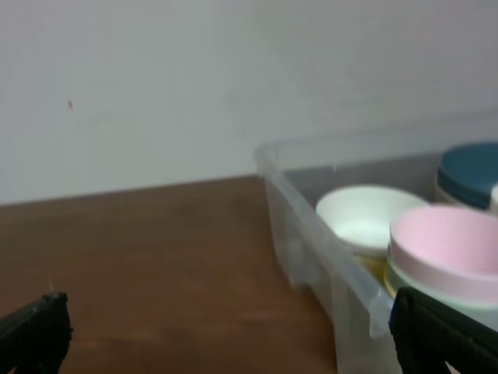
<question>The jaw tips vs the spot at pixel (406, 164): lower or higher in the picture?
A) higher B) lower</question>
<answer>B)</answer>
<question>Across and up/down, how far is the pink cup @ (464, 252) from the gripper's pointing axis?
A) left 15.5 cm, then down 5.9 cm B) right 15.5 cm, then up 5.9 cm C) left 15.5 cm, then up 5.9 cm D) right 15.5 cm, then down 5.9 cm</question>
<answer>D)</answer>
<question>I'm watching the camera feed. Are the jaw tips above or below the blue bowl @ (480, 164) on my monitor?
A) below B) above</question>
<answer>A)</answer>
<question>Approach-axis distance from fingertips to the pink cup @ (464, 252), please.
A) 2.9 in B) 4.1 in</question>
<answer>B)</answer>
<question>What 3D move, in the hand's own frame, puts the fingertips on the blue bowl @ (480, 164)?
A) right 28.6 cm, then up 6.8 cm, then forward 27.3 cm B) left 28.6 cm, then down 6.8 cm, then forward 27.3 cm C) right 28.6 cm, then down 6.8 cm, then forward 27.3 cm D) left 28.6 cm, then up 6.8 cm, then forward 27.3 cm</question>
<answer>C)</answer>
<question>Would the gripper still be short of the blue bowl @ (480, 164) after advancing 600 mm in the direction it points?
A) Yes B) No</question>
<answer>B)</answer>
